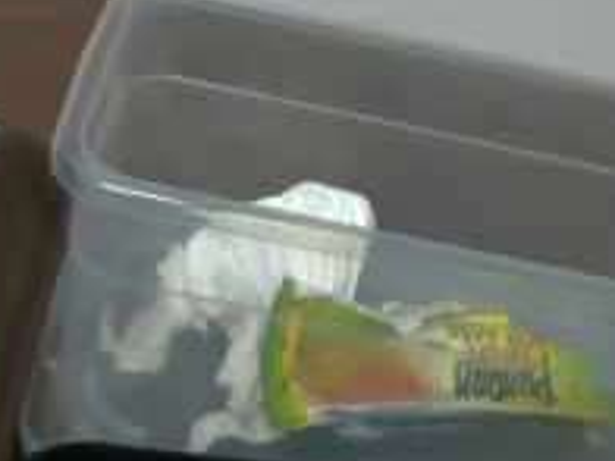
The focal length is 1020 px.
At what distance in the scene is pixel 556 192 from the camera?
0.393 meters

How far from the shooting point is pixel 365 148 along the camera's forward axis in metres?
0.380

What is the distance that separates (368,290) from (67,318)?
8.6cm

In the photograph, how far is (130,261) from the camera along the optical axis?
0.262 meters

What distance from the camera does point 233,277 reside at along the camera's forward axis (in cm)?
26.7

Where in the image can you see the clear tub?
(192,73)

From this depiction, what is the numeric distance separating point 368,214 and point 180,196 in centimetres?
13.5

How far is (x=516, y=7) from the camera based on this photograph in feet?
2.012

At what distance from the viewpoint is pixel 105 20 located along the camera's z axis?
1.025ft

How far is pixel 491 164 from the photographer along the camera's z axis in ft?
1.264

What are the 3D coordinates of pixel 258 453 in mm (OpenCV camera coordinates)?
(-15, 65, 306)

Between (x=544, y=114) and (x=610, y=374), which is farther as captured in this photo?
(x=544, y=114)

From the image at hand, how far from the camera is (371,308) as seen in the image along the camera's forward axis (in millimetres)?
274

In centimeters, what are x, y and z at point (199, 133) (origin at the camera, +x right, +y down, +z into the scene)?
(-4.0, -3.6, 36.7)

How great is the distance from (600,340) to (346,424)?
0.249 feet

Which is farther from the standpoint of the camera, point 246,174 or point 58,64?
point 58,64

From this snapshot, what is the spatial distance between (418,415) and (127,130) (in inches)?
5.21

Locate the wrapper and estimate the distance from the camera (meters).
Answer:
(447,368), 0.285 meters

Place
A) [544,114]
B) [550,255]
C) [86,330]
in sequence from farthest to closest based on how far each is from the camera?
[550,255] → [544,114] → [86,330]
